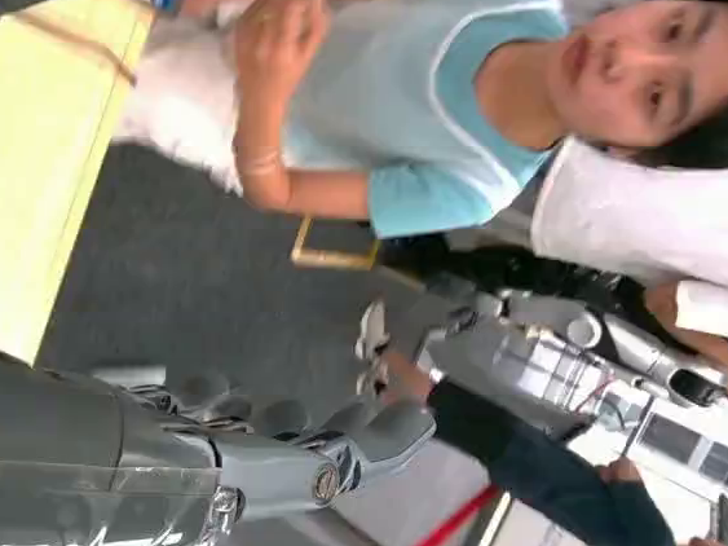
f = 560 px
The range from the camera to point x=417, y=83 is 32 in.
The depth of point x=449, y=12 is 31 in.
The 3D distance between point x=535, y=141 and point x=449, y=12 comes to 8 in.
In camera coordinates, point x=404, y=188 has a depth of 33 in.
